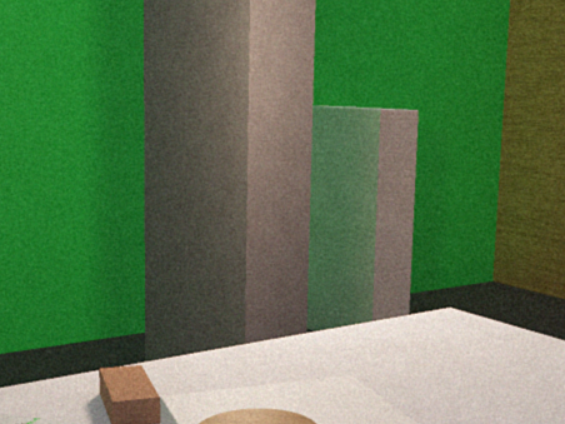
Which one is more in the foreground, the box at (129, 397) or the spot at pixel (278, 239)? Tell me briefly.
The nearer one is the box at (129, 397).
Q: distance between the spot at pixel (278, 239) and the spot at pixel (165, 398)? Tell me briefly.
Roughly 1.24 m in a straight line.
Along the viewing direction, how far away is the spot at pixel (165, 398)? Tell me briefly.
About 0.76 m from the camera.
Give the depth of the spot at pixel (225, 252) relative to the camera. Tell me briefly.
Approximately 2.02 m.
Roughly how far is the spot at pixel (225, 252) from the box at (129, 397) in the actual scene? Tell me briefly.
I get 1.24 m.
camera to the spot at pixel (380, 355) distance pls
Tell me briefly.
The spot at pixel (380, 355) sits about 1.01 m away.
